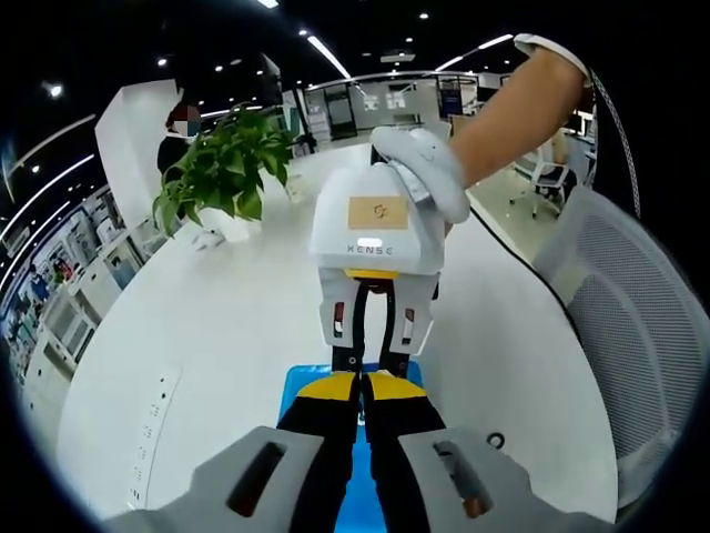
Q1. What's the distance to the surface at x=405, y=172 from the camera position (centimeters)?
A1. 10.5 cm

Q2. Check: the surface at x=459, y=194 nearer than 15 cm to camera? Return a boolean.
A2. true

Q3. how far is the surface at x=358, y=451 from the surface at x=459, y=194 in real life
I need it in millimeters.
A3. 222 mm

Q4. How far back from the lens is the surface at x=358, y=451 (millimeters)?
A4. 169 mm

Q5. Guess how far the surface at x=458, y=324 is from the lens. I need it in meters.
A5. 0.268 m

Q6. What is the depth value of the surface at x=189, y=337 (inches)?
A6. 12.6 in

